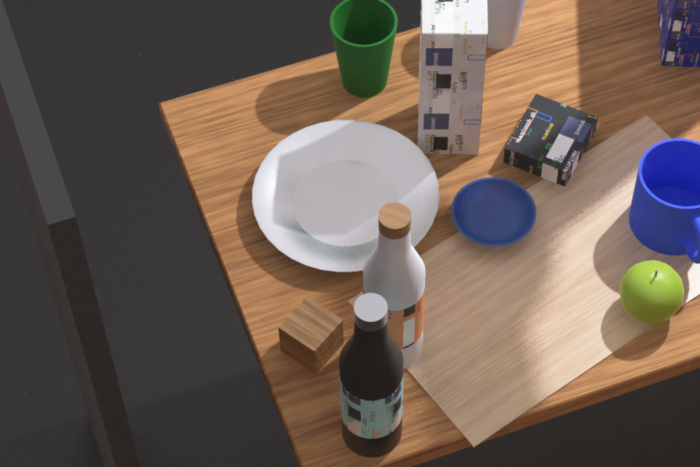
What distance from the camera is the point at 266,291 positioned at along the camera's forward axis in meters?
1.789

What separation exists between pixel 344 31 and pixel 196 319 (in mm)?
744

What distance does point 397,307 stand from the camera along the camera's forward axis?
1.631 m

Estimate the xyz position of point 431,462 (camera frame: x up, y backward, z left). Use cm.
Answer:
(-32.1, -238.6, -11.4)

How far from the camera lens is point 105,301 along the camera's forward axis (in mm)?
2546

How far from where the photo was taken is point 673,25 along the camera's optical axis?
6.221 feet

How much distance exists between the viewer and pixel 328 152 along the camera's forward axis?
1882 millimetres

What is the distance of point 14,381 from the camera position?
8.106ft

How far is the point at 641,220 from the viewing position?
5.869ft

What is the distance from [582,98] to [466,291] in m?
0.295

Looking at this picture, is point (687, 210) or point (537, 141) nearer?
point (687, 210)

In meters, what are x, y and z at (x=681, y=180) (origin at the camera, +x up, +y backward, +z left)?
(0.057, -1.838, -0.358)

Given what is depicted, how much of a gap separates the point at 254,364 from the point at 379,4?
0.762 metres

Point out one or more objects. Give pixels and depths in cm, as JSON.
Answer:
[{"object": "plate", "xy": [340, 192], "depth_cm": 185.6}, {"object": "bottle", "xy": [398, 279], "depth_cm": 160.4}]

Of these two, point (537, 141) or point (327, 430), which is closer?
point (327, 430)

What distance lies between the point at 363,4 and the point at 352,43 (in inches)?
2.63

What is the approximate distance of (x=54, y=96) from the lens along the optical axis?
9.091ft

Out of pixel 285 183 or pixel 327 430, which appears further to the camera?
pixel 285 183
